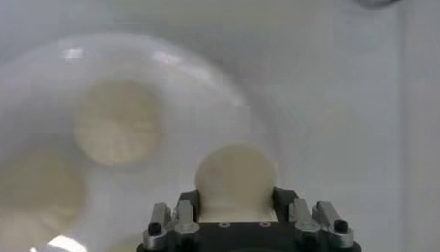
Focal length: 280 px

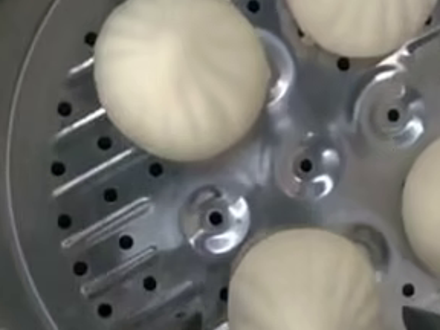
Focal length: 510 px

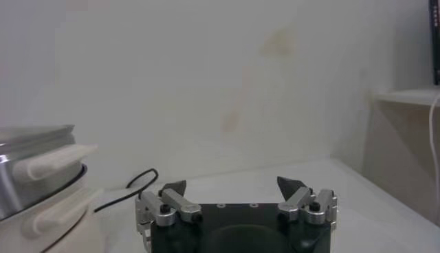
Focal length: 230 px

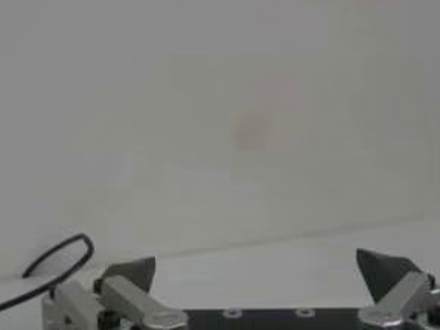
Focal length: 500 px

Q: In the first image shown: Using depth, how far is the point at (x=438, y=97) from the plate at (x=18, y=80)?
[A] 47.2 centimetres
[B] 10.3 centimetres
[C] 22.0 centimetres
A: [A] 47.2 centimetres
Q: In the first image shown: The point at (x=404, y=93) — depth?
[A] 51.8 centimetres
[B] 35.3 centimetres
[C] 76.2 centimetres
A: [B] 35.3 centimetres
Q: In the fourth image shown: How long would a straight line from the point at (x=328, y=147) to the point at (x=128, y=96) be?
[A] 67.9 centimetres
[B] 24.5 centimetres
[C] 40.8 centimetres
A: [B] 24.5 centimetres
